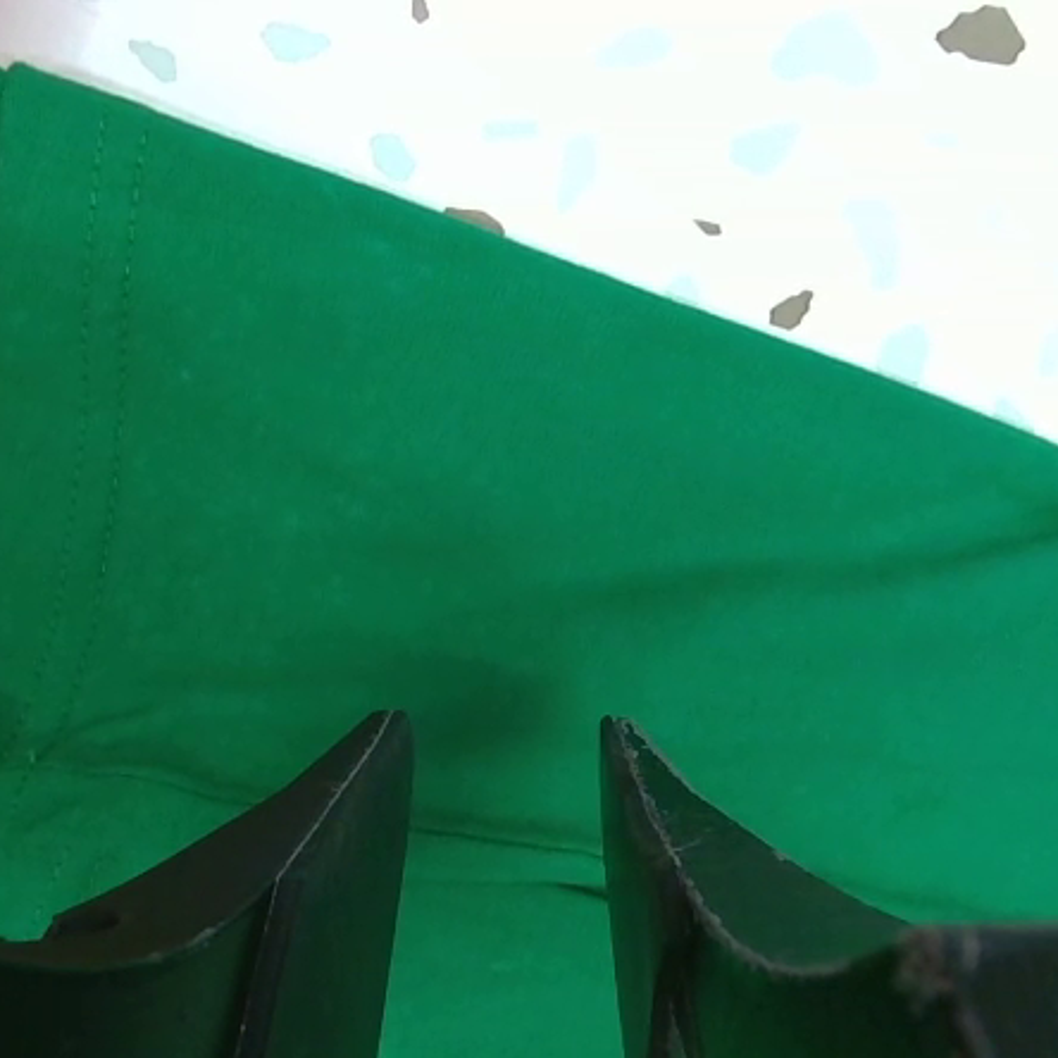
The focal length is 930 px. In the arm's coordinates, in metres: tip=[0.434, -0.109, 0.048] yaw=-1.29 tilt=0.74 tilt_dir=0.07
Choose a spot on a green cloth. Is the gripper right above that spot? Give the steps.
Green cloth: pixel (287, 453)
Going straight down, the gripper lands at: (476, 684)
Error right in the picture ≈ -0.034 m
Error up in the picture ≈ 0.044 m
Picture right, in the arm's axes = (cos(yaw), sin(yaw)) = (cos(-1.29), sin(-1.29)) = (0.277, -0.961)
Picture up, in the arm's axes = (-sin(yaw), cos(yaw)) = (0.961, 0.277)
Move = error right × picture right + error up × picture up = -0.034 × (0.277, -0.961) + 0.044 × (0.961, 0.277) = (0.033, 0.045) m
Goal = tip + move = (0.434, -0.109) + (0.033, 0.045) = (0.467, -0.064) m
Distance to move = √(0.033² + 0.045²) = 0.056 m
Lined up (within 0.02 m)? 0.056 ≥ 0.02, so no
